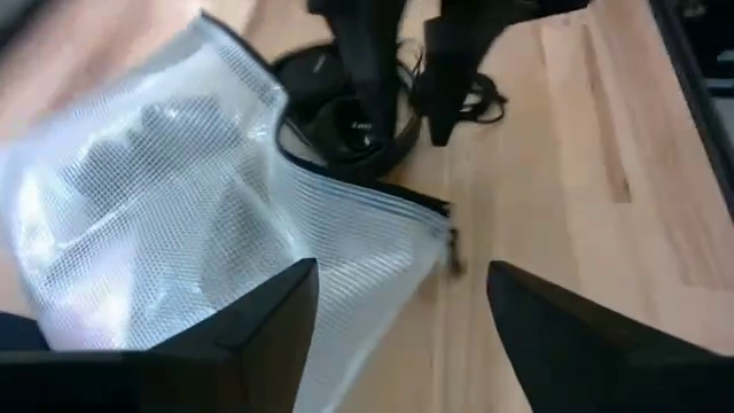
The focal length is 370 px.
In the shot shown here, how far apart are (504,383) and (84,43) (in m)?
0.563

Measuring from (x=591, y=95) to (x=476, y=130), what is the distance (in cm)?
11.0

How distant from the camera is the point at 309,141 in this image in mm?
305

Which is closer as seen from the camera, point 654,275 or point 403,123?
point 654,275

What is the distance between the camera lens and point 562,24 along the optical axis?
14.89 inches

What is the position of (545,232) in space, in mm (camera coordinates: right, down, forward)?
(127, 16, 268)

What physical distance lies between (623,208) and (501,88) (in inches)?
5.75

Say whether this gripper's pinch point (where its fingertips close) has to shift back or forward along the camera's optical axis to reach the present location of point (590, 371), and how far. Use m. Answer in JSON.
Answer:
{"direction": "back", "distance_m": 0.045}

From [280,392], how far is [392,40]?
0.154 m

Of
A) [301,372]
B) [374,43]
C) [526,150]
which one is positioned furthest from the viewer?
[526,150]

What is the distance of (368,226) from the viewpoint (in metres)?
0.196

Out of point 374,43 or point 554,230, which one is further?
point 554,230

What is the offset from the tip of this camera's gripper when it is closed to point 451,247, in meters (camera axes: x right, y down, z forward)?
(0.048, 0.008, 0.159)

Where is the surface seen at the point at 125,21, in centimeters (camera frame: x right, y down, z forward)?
(-30.3, -23.3, 45.4)

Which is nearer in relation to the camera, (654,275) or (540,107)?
(654,275)

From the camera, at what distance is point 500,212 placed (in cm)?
27.8

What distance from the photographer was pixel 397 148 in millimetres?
295

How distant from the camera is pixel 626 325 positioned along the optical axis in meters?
0.067

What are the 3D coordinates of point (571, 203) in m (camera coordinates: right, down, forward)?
(0.151, -0.005, 0.277)

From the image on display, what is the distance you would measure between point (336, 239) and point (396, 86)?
85mm

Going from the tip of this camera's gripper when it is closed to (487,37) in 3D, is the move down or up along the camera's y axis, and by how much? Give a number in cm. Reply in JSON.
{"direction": "up", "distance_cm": 10.9}

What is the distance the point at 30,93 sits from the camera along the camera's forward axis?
40.0 cm

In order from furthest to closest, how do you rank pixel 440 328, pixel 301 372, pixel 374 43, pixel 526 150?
1. pixel 526 150
2. pixel 440 328
3. pixel 374 43
4. pixel 301 372

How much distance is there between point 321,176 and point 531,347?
14.1cm

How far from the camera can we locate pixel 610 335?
2.46 inches

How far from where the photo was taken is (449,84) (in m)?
0.202

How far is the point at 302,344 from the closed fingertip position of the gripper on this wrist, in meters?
0.036
